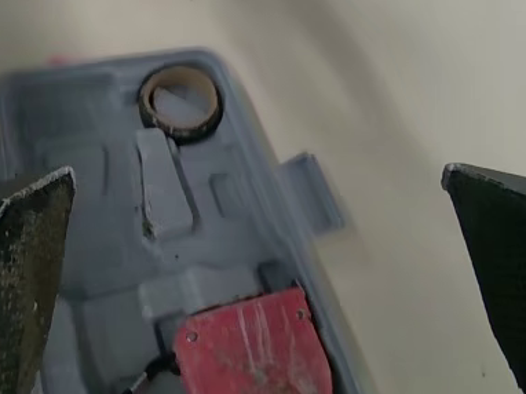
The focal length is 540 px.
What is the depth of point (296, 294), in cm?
22.5
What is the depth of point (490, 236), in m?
0.087
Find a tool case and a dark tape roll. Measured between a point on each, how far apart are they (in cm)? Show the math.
Tool case: at (182, 230), depth ≈ 23.7 cm
Dark tape roll: at (187, 76), depth ≈ 28.1 cm
Offset in the image plane ≈ 7.4 cm
Depth offset = 28.1 - 23.7 = 4.4 cm
Straight-line distance = √(offset in the image plane² + depth offset²) = √(7.4² + 4.4²) = 8.6 cm
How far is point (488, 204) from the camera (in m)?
0.087
